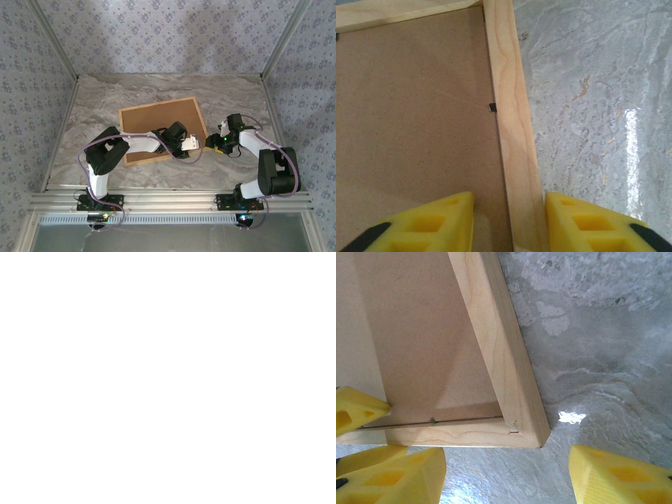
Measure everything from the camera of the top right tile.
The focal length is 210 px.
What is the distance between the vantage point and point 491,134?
101 millimetres

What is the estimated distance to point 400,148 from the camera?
105 mm

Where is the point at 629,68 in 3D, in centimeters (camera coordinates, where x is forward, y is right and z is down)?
(10.9, 6.6, -3.1)

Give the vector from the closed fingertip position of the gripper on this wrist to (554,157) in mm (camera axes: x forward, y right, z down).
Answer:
(12, 23, -19)

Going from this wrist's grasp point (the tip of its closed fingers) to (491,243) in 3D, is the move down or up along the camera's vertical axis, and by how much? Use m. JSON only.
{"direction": "down", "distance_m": 0.018}

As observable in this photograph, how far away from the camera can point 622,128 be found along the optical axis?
104mm

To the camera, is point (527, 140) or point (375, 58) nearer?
point (527, 140)

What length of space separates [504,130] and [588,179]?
0.160 ft

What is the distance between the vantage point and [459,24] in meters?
0.115

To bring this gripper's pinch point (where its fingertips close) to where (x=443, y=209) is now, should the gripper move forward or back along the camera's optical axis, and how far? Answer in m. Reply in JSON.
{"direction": "back", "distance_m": 0.020}

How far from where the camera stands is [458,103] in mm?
106

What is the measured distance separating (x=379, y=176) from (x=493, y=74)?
0.252 ft

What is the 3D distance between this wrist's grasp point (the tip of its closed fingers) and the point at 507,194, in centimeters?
0.7

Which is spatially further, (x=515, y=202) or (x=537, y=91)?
(x=537, y=91)

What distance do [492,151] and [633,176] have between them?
70mm

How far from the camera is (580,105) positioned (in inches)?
4.27

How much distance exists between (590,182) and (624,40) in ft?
0.259

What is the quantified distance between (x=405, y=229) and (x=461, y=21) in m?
0.105

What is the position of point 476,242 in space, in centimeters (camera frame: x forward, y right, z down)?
(9.3, -1.4, 5.3)

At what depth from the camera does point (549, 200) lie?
0.275ft

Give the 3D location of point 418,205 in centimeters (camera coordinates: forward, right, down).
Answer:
(9.9, -4.3, 3.8)

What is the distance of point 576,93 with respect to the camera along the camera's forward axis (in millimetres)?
110

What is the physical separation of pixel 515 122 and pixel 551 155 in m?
0.028

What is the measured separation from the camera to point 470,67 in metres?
0.109
